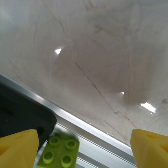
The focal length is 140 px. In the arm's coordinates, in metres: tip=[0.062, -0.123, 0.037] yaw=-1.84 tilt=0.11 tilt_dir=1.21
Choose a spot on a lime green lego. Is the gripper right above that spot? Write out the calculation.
Lime green lego: at (58, 155)
Where the gripper would land: (87, 112)
Offset right in the picture ~ -0.025 m
Offset up in the picture ~ -0.038 m
Picture right, in the arm's axes = (cos(yaw), sin(yaw)) = (cos(-1.84), sin(-1.84)) = (-0.266, -0.964)
Picture up, in the arm's axes = (-sin(yaw), cos(yaw)) = (0.964, -0.266)
Move = offset right * picture right + offset up * picture up = -0.025 * (-0.266, -0.964) + (-0.038) * (0.964, -0.266) = (-0.030, 0.034) m
Target = tip + move = (0.062, -0.123) + (-0.030, 0.034) = (0.032, -0.089) m
Length of the move = sqrt((-0.030)**2 + 0.034**2) = 0.045 m
Lined up (within 0.02 m)? 0.045 >= 0.02, so no
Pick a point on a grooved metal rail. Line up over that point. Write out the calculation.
Grooved metal rail: at (106, 147)
Where the gripper would land: (87, 112)
Offset right in the picture ~ 0.018 m
Offset up in the picture ~ -0.041 m
Picture right, in the arm's axes = (cos(yaw), sin(yaw)) = (cos(-1.84), sin(-1.84)) = (-0.266, -0.964)
Picture up, in the arm's axes = (-sin(yaw), cos(yaw)) = (0.964, -0.266)
Move = offset right * picture right + offset up * picture up = 0.018 * (-0.266, -0.964) + (-0.041) * (0.964, -0.266) = (-0.044, -0.006) m
Target = tip + move = (0.062, -0.123) + (-0.044, -0.006) = (0.018, -0.129) m
Length of the move = sqrt((-0.044)**2 + (-0.006)**2) = 0.044 m
Lined up to begin with (within 0.02 m)? 0.044 >= 0.02, so no
